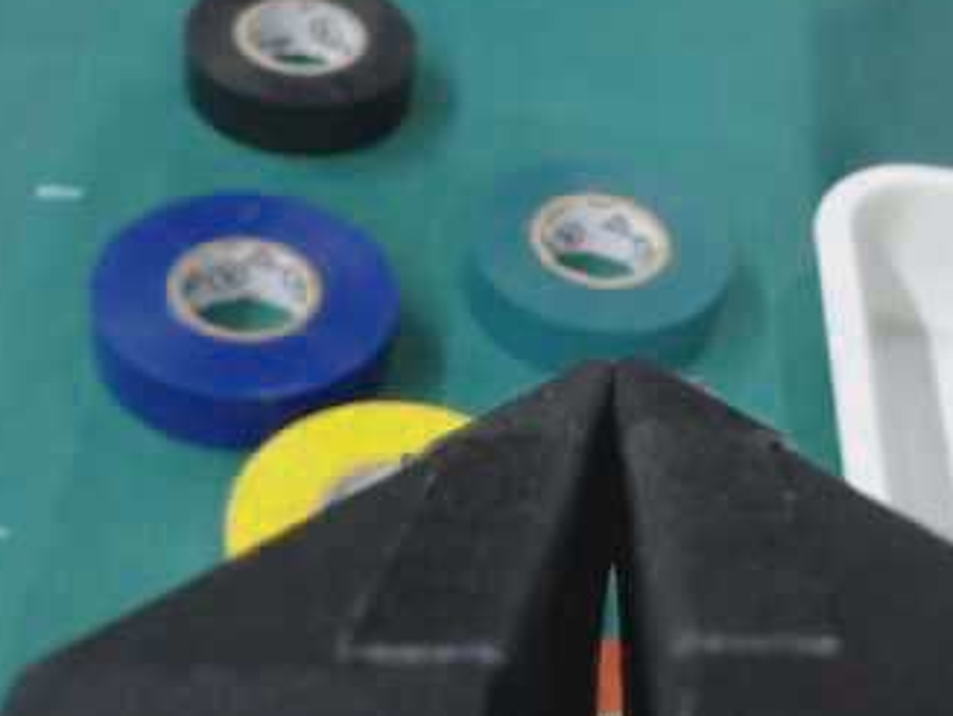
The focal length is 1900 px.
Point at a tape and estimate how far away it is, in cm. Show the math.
Location: (247, 308)
Edge pixels: (95, 320), (396, 320)
Size in the image = 396 - 95 = 301 px
Physical size ≈ 7.2 cm
Distance from the camera = focal length × physical size / size in the image = 1900 × 7.2 / 301 = 45.4 cm
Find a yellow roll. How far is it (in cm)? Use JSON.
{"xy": [337, 451], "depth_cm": 42.5}
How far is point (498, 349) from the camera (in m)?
0.501
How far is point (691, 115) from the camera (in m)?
0.591
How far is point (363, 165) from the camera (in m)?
0.550
